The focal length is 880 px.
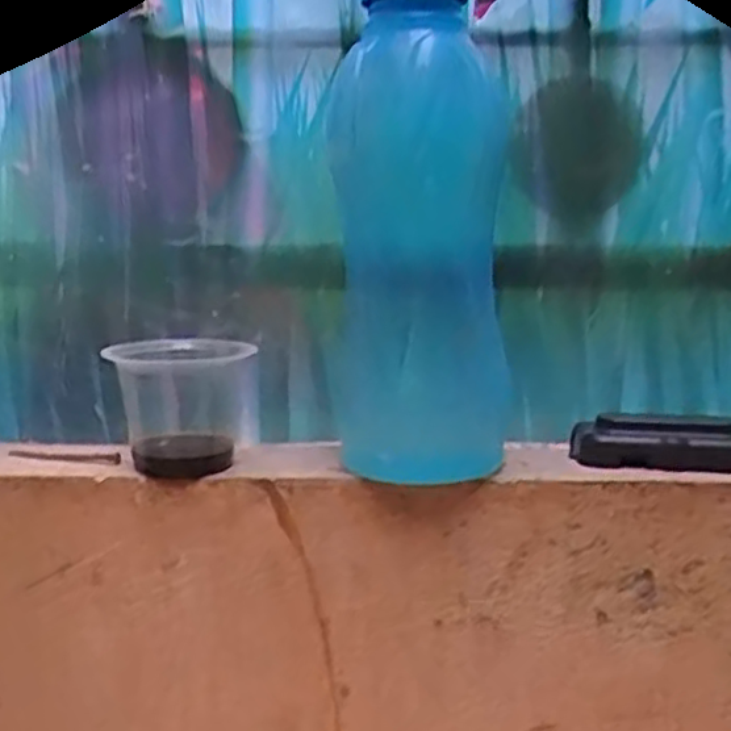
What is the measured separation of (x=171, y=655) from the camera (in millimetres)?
523

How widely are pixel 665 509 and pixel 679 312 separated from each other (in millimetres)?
129

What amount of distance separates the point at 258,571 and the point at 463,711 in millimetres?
149

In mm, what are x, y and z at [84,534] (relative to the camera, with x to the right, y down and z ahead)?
(-162, 98, 509)

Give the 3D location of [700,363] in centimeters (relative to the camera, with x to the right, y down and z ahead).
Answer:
(21.0, -0.1, 55.9)

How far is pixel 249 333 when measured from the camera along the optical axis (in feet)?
1.840

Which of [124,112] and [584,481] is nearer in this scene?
[584,481]

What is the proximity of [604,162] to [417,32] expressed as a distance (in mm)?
146

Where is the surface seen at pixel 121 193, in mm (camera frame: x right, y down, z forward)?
(-155, -109, 555)

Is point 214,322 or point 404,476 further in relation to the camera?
point 214,322

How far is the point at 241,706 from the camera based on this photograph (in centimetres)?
52.9

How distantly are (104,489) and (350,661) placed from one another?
0.576 ft

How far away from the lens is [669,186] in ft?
1.851

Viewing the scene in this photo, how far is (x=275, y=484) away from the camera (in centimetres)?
50.2

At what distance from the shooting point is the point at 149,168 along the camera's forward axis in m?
0.555

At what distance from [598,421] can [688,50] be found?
0.229 m

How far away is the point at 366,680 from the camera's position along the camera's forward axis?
1.730 ft

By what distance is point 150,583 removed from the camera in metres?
0.514

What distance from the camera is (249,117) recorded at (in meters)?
0.554

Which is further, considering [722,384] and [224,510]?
[722,384]

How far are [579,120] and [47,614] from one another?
17.35 inches
